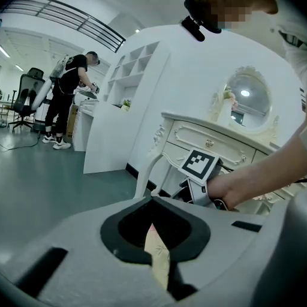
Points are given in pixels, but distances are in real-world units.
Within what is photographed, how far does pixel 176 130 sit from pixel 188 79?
2.777 ft

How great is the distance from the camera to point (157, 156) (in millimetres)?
504

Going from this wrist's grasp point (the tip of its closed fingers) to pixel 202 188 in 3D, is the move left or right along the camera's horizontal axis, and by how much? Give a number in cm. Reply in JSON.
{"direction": "right", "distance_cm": 8.3}

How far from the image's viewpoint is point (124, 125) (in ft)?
3.139

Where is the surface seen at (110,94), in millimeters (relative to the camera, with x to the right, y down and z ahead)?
(-695, -966, 1229)

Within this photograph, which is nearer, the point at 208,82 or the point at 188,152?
the point at 188,152

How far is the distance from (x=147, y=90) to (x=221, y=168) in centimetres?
110.2

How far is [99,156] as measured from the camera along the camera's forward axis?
871mm

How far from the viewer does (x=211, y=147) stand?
34.2 centimetres

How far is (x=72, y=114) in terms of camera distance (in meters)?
1.283

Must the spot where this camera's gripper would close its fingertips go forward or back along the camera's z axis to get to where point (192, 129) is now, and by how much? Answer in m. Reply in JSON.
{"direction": "forward", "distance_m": 0.262}

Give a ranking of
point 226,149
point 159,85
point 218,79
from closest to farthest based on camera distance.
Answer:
point 226,149, point 218,79, point 159,85

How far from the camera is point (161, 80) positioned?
3.192 feet

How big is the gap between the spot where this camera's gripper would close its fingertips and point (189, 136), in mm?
339

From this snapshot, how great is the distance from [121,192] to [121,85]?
1651mm

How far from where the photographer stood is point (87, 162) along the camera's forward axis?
794 millimetres

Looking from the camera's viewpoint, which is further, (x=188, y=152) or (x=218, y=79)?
(x=218, y=79)

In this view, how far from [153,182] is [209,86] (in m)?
1.175

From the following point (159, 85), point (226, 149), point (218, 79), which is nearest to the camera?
point (226, 149)

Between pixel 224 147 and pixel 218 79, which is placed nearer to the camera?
pixel 224 147

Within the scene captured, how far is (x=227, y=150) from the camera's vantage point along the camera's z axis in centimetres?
31.4

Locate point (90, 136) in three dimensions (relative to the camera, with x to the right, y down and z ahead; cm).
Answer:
(-57.4, -15.6, 72.0)

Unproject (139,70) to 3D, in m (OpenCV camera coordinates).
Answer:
(-0.190, -1.160, 0.993)

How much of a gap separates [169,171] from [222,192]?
0.788m

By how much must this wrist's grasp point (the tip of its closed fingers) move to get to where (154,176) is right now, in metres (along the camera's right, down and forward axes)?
(0.013, 0.212, 0.902)

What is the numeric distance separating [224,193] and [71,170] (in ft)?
3.788

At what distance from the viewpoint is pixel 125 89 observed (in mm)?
1349
